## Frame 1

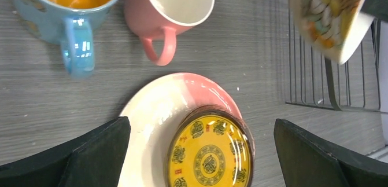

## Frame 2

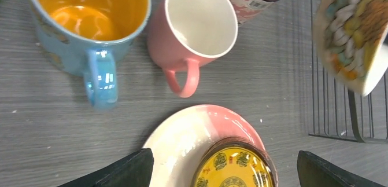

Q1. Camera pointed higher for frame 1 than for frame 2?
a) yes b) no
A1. b

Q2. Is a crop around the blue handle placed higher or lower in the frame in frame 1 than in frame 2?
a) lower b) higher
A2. b

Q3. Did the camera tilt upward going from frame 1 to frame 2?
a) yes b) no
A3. a

